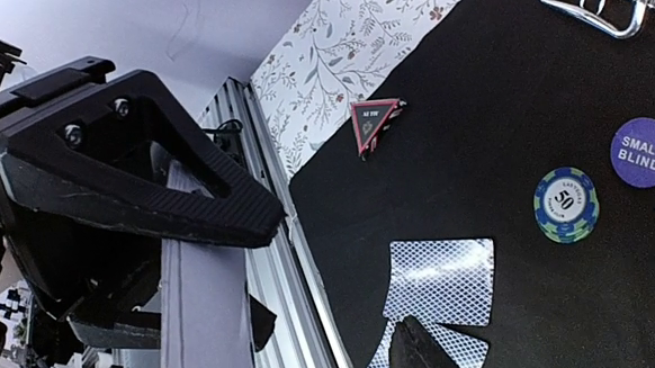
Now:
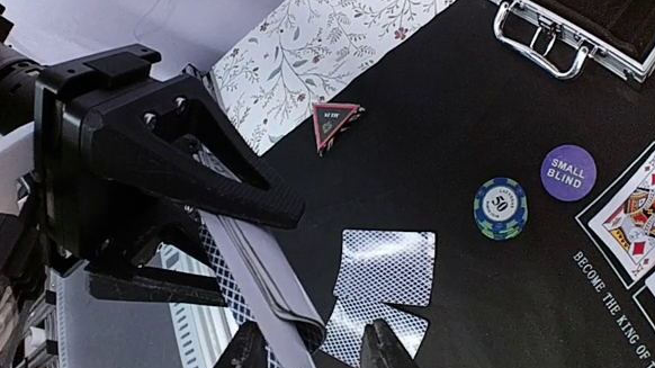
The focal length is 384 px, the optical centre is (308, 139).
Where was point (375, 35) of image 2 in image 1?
[409, 19]
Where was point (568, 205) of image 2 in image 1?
[646, 192]
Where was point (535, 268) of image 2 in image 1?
[610, 274]
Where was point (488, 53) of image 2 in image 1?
[534, 21]
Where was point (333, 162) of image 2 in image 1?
[377, 166]
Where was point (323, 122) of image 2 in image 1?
[363, 122]
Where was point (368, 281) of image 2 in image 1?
[421, 299]
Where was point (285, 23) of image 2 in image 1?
[317, 21]
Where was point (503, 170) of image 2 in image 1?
[566, 158]
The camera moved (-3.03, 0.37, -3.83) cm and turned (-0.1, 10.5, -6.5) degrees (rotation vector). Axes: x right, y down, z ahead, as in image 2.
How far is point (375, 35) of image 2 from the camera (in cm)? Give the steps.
In image 1: (409, 19)
Lens distortion: too large to triangulate
Depth by eye ≈ 44.2 cm
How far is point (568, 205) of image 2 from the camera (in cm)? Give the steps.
In image 1: (646, 192)
Lens distortion: too large to triangulate
Depth by eye ≈ 24.4 cm
